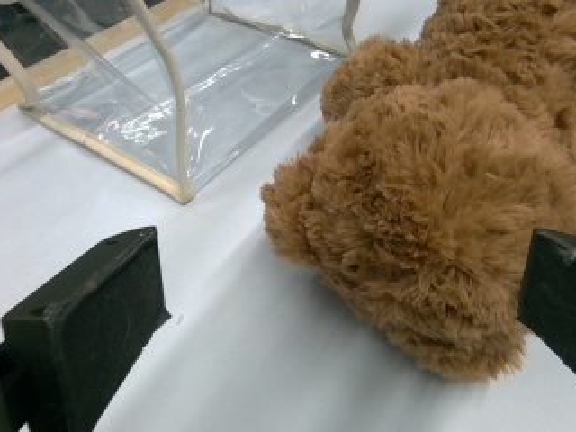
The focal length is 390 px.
Query: Report the depth value at the spot at pixel column 290, row 175. Report lengths in centimetres. Number only.
Result: 19.4
Query: What distance separates the spot at pixel column 53, row 258 from the spot at pixel column 571, row 222 in centimetres? Number only.
Result: 28.7
Query: In this picture, how far from the camera is the spot at pixel column 571, row 222 in centimetres? Number only.
Result: 14.3
